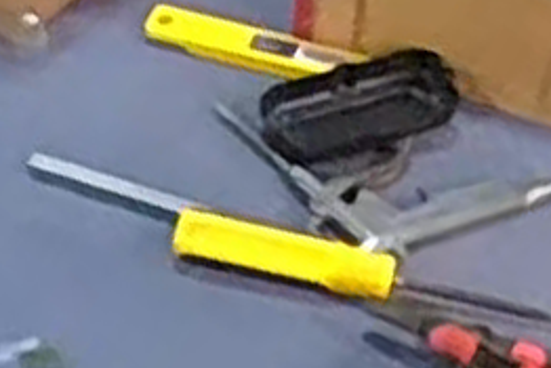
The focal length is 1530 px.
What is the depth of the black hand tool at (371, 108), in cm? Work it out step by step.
Opposite edges: (260, 130), (457, 85)
Real size across the line of sight ≈ 11.7 cm
Apparent size = sqrt((457 - 260)^2 + (130 - 85)^2) = 202 px
Distance = focal length * real size / apparent size = 1530 * 11.7 / 202 = 88.6 cm
